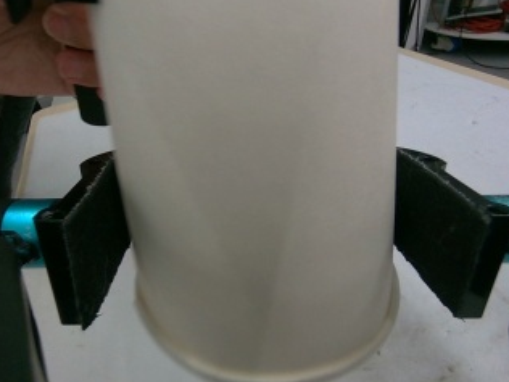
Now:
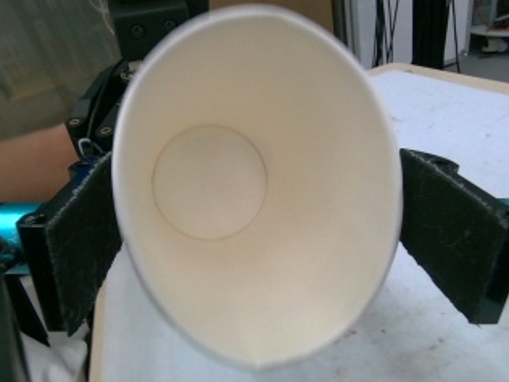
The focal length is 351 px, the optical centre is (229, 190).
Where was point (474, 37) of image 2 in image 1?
[426, 33]
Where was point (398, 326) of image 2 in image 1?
[396, 347]
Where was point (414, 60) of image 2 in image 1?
hidden
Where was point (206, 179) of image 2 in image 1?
[168, 130]
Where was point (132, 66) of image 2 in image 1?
out of view
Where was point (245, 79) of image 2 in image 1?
out of view
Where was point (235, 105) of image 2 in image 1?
out of view
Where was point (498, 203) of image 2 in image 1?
on the gripper
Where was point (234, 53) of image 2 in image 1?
out of view
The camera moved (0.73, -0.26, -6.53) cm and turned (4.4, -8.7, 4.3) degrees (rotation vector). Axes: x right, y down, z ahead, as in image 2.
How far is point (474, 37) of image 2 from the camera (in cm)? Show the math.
Same point in image 1: (426, 33)
Lens distortion: small
With the camera's turn undone = (426, 33) rotated by (-4.4, 8.7, -4.3) degrees = (482, 33)
Shift in x = 482 - 474 = 8 px, too small to triangulate
Estimated depth ≈ 244.8 cm
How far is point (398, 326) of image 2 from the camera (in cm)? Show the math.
Same point in image 1: (396, 347)
Lens distortion: small
With the camera's turn undone = (396, 347) rotated by (-4.4, 8.7, -4.3) degrees = (490, 381)
Shift in x = 490 - 398 = 92 px
Pixels from centre = 490 - 229 = 261 px
Depth = (focal length * move right - pixels from centre * move ahead) / shift = (351 * 0.73 - 261 * (-6.53)) / 92 = (256.23 - (-1704.33)) / 92 = 1960.56 / 92 = 21.3 cm
